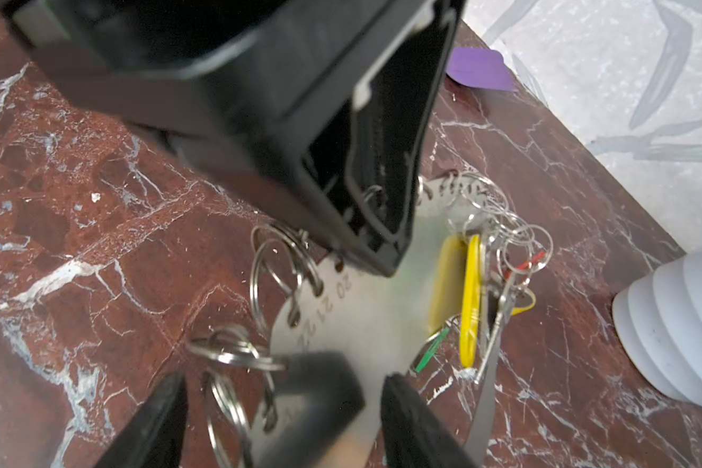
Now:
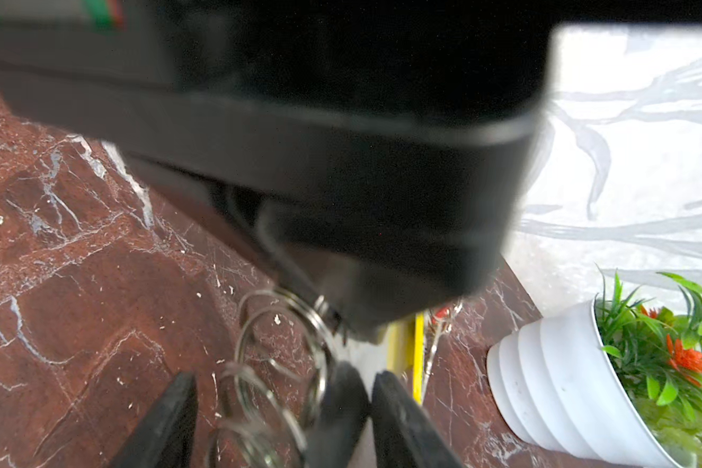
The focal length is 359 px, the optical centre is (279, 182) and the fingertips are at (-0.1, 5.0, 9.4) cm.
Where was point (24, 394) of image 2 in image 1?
[134, 339]
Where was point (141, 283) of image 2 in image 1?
[220, 243]
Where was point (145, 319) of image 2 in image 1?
[228, 274]
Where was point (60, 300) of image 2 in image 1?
[153, 261]
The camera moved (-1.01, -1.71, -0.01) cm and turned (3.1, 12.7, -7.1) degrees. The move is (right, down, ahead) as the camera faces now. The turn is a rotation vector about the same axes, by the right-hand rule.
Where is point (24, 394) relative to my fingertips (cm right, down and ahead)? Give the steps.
Same point in image 1: (134, 339)
Lens distortion: small
Corrected for the turn = (134, 339) rotated by (-3.1, -12.7, 7.1) degrees = (1, 358)
Shift in y = 358 - 394 = -36 px
Pixels from centre = 358 - 182 = 176 px
Depth = (focal length × move down - pixels from centre × move ahead) / shift = (359 × (-1.71) - 176 × (-0.01)) / (-36) = (-613.89 - (-1.76)) / (-36) = -612.13 / (-36) = 17.0 cm
Right of the camera ≈ -12.1 cm
Down from the camera ≈ 9.4 cm
Offset = (right, down, depth) - fingertips = (-12.1, 9.4, 17.0) - (-0.1, 5.0, 9.4) = (-12.0, 4.4, 7.6) cm
Would closing now pinch that exact spot? no
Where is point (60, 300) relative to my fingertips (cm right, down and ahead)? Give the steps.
Same point in image 1: (153, 261)
Lens distortion: small
Corrected for the turn = (153, 261) rotated by (-3.1, -12.7, 7.1) degrees = (40, 268)
Shift in y = 268 - 300 = -32 px
Pixels from centre = 268 - 182 = 86 px
Depth = (focal length × move down - pixels from centre × move ahead) / shift = (359 × (-1.71) - 86 × (-0.01)) / (-32) = (-613.89 - (-0.86)) / (-32) = -613.03 / (-32) = 19.2 cm
Right of the camera ≈ -11.7 cm
Down from the camera ≈ 5.9 cm
Offset = (right, down, depth) - fingertips = (-11.7, 5.9, 19.2) - (-0.1, 5.0, 9.4) = (-11.6, 0.9, 9.8) cm
Would closing now pinch that exact spot? no
